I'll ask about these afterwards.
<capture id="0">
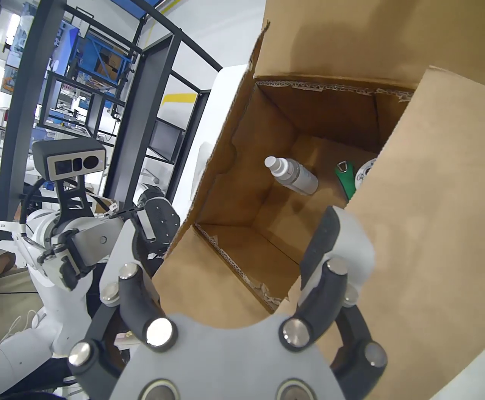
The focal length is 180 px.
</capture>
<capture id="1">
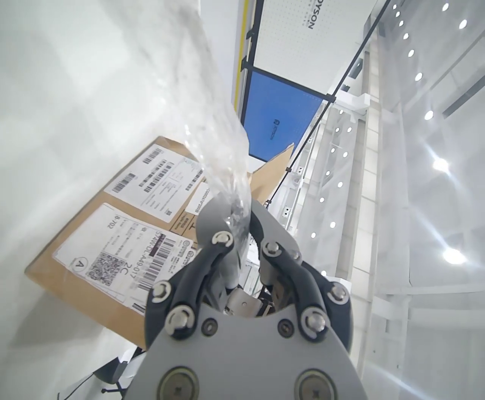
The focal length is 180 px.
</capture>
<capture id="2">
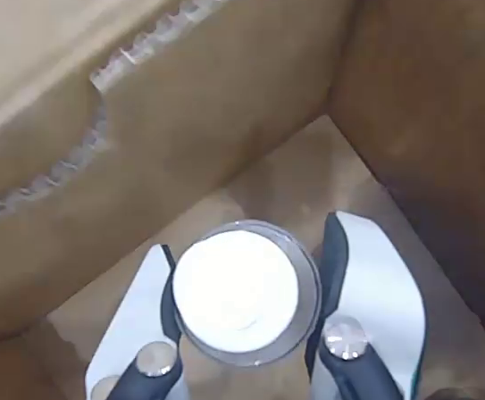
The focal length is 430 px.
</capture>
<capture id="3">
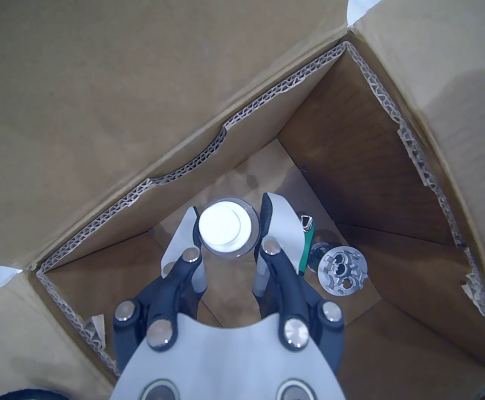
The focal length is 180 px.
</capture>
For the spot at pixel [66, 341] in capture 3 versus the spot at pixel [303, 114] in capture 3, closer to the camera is the spot at pixel [66, 341] in capture 3.
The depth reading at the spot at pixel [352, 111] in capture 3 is 12.7 centimetres.
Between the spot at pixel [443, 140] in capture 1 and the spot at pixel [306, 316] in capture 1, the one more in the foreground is the spot at pixel [306, 316] in capture 1.
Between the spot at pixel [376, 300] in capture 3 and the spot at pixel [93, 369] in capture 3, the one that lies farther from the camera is the spot at pixel [376, 300] in capture 3.
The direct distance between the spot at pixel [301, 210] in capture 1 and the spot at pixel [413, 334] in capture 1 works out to 457.0 centimetres.
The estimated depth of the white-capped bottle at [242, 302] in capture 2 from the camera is 9.4 centimetres.
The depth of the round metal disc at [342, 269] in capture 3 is 19.9 centimetres.
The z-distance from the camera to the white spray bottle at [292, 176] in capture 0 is 26.2 centimetres.
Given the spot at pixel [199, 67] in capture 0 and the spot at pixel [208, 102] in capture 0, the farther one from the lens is the spot at pixel [199, 67] in capture 0.
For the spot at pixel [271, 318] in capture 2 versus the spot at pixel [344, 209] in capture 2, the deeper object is the spot at pixel [344, 209] in capture 2.
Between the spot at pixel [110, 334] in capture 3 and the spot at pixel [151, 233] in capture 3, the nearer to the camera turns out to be the spot at pixel [110, 334] in capture 3.
